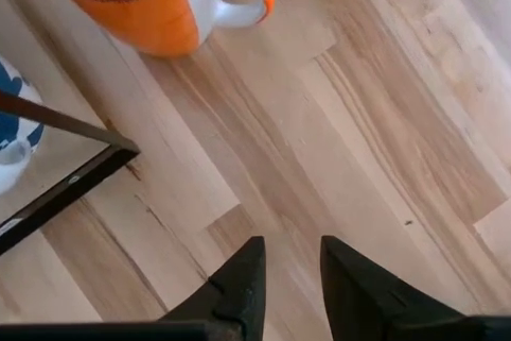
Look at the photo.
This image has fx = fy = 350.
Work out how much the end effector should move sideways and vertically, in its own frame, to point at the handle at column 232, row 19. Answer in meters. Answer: left: 0.031 meters and up: 0.082 meters
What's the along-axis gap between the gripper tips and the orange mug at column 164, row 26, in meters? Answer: roughly 0.103 meters
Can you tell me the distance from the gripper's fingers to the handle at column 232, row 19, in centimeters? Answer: roughly 16.9 centimeters
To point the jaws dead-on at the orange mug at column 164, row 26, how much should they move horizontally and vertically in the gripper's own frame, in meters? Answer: left: 0.063 meters and up: 0.074 meters
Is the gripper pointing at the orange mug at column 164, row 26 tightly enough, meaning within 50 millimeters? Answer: no
